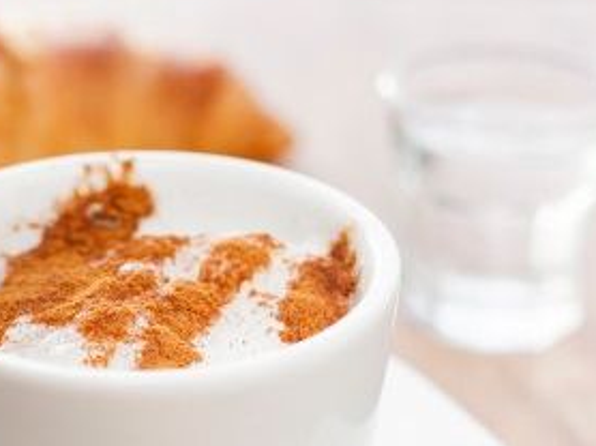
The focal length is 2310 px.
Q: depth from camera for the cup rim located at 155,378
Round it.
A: 35cm
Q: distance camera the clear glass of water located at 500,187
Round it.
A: 54cm
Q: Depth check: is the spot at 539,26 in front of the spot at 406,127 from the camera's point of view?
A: no
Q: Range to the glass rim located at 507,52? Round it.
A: 57cm
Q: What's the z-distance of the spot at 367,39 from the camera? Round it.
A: 67cm
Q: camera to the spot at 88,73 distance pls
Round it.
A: 57cm
